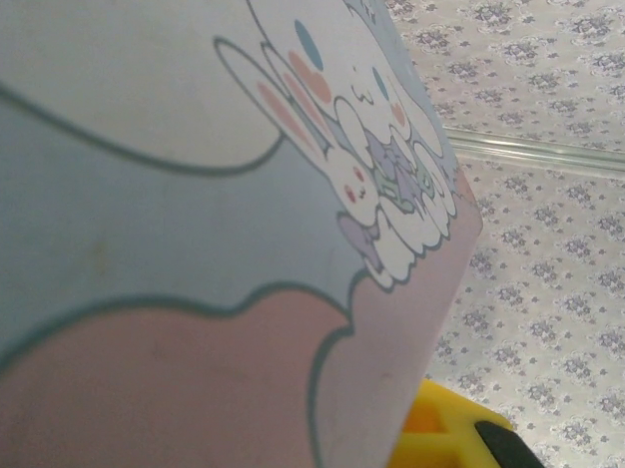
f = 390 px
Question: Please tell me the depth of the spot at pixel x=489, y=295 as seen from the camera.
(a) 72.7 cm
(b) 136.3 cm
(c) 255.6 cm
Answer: (a) 72.7 cm

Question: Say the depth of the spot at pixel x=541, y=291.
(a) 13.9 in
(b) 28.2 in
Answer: (b) 28.2 in

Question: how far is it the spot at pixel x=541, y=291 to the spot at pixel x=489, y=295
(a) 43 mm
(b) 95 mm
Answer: (b) 95 mm

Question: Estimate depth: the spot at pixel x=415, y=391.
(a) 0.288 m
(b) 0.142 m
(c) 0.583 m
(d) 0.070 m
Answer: (d) 0.070 m

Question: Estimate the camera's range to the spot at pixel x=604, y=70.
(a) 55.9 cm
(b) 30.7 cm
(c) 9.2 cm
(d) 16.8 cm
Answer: (a) 55.9 cm

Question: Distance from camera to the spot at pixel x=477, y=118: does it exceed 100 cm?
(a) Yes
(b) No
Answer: (b) No

